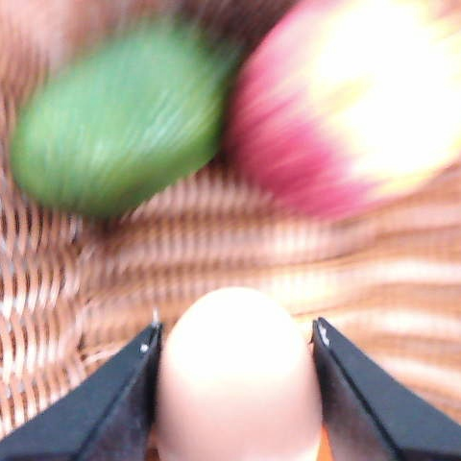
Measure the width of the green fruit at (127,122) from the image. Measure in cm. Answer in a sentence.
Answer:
The breadth of the green fruit at (127,122) is about 4.8 cm.
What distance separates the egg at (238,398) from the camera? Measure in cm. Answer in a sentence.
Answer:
Seen from the camera, the egg at (238,398) lies at a depth of 9.5 cm.
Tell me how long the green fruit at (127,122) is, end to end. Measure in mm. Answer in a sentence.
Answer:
The estimate for the length of the green fruit at (127,122) is 91 mm.
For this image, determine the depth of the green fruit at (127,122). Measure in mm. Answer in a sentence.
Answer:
The green fruit at (127,122) is at a depth of 135 mm.
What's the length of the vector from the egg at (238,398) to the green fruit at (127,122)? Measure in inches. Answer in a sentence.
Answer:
The egg at (238,398) and the green fruit at (127,122) are 3.5 in apart.
